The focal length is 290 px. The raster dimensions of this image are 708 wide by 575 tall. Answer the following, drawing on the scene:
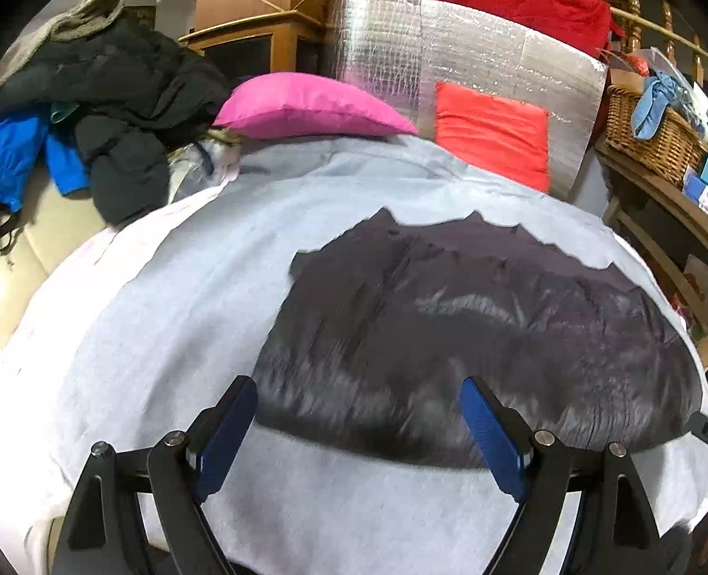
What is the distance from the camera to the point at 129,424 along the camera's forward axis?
164 millimetres

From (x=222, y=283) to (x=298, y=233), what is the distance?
0.124 metres

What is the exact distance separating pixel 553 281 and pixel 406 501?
251 mm

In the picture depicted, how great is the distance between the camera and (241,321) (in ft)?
0.826

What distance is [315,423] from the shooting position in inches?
6.11

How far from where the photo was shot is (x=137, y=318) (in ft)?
0.818

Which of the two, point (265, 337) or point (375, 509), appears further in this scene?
point (265, 337)

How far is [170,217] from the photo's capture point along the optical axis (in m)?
0.427

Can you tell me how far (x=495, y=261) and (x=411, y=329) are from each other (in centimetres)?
13.4

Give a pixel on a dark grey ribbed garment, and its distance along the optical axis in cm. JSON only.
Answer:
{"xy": [476, 326], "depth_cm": 20.9}

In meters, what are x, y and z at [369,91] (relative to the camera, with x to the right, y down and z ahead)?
(0.056, -0.691, 0.854)

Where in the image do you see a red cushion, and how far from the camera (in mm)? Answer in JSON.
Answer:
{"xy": [492, 131], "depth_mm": 720}

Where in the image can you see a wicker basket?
(672, 149)

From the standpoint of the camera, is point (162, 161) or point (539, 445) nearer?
point (539, 445)

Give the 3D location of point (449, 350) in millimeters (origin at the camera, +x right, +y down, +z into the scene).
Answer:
(66, 43, 189)

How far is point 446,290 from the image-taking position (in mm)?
239

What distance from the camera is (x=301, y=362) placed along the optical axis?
16.8 cm

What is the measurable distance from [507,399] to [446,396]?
1.67 inches

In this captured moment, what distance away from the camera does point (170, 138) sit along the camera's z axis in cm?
44.0

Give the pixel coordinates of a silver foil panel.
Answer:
[452,58]

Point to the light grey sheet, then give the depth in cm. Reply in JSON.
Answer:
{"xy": [170, 317], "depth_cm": 24.9}

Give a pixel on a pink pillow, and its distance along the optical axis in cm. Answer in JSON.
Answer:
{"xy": [311, 107], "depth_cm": 44.9}

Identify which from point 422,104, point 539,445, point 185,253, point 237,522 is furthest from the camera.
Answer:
point 422,104
